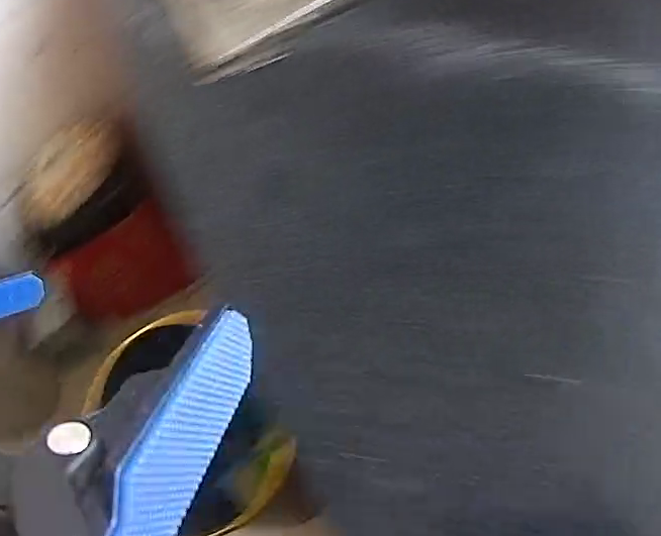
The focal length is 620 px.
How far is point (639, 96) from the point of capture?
325 millimetres

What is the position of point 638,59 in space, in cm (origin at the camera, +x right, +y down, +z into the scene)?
(18.9, -12.7, 33.7)

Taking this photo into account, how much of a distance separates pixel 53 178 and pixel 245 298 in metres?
0.911

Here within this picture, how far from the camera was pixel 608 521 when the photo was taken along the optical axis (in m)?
0.242

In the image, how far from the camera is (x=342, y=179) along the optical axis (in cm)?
37.4

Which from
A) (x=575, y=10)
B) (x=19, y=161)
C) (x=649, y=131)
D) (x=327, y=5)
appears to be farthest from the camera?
(x=19, y=161)

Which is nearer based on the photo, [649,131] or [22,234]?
[649,131]

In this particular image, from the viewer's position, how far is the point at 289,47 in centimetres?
45.1

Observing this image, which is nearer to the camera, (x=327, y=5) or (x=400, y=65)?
(x=400, y=65)

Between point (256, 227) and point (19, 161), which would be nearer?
point (256, 227)

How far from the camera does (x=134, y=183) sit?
3.714 feet

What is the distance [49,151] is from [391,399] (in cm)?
105.9

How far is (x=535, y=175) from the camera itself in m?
0.328

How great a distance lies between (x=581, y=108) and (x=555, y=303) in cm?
12.6

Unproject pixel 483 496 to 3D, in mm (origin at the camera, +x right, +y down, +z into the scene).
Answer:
(64, 106, 266)

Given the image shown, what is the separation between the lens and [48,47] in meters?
1.056

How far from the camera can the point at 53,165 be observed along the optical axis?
1.114 meters

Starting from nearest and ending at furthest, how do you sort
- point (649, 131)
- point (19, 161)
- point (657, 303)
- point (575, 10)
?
point (657, 303) < point (649, 131) < point (575, 10) < point (19, 161)

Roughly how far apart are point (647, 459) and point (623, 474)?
0.013m

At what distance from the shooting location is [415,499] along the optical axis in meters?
0.275

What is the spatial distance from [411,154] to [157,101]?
8.74 inches

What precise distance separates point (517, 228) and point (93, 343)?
116.7cm

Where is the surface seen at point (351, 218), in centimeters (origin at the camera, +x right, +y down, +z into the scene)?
(1.2, -2.8, 35.7)
